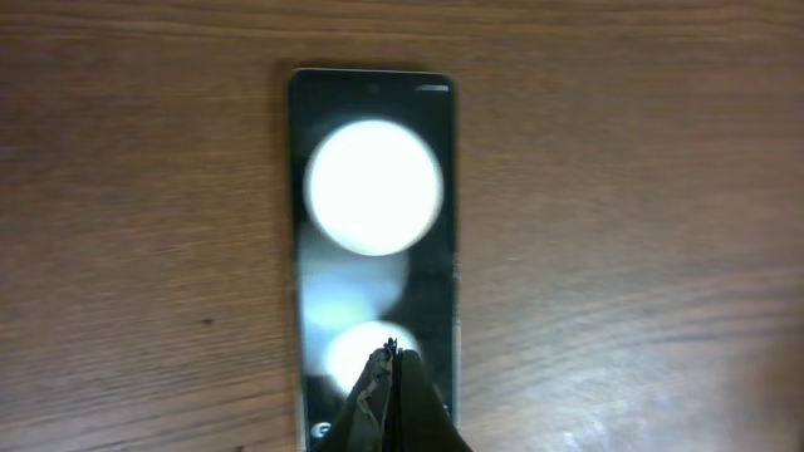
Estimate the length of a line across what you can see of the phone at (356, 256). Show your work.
Real size ≈ 7.2 cm
Opposite edges: (293, 258), (457, 255)
Apparent size = √((457 − 293)² + (258 − 255)²) = 164 px
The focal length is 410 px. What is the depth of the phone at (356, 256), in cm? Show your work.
Distance from the camera = focal length × real size ÷ apparent size = 410 × 7.2 ÷ 164 = 18.0 cm
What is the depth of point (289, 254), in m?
0.173
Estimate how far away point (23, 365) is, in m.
0.154
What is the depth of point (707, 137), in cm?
21.6
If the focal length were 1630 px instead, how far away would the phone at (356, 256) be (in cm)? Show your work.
Distance from the camera = focal length × real size ÷ apparent size = 1630 × 7.2 ÷ 164 = 71.6 cm
